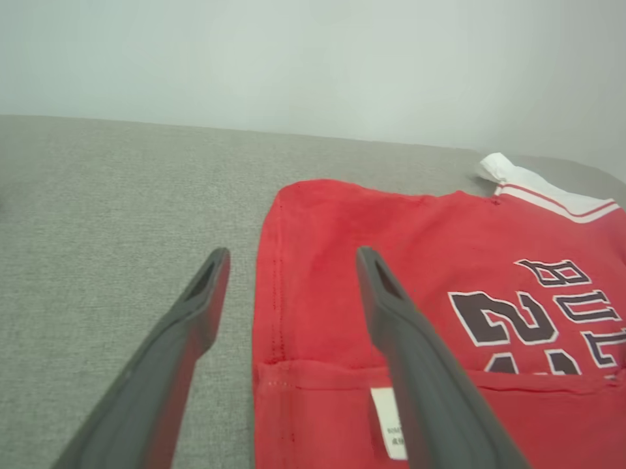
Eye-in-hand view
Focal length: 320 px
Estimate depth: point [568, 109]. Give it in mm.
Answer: 677
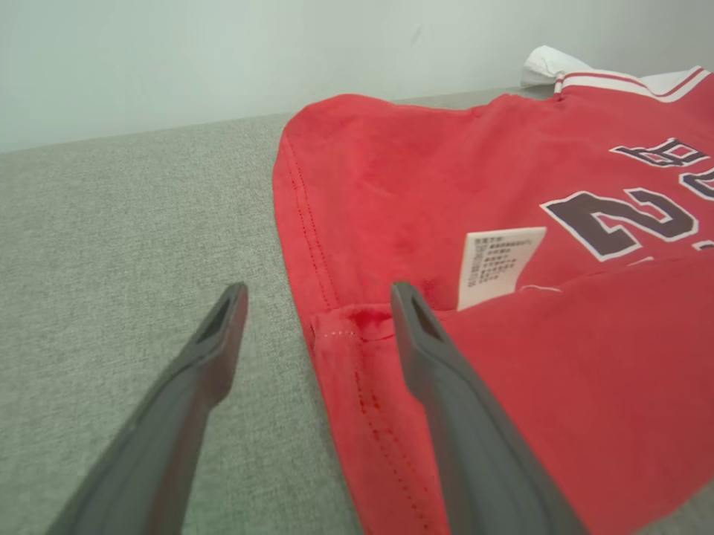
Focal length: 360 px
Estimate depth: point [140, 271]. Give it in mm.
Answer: 151
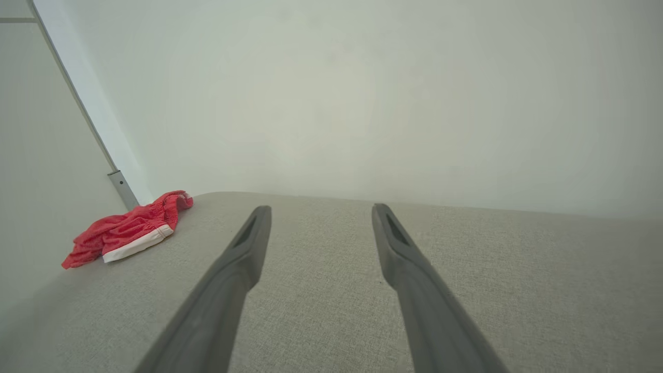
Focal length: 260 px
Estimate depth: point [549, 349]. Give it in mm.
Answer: 162
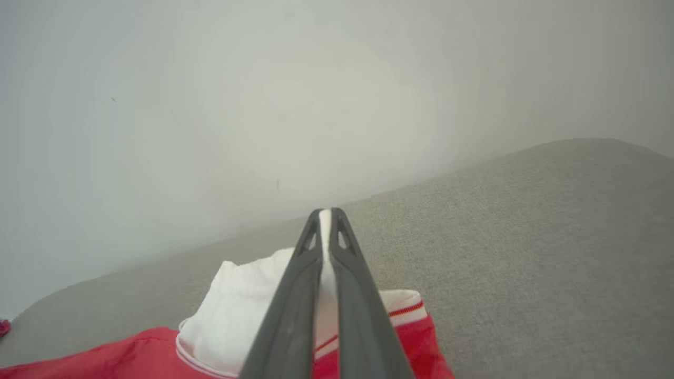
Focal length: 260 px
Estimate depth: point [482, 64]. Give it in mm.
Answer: 383
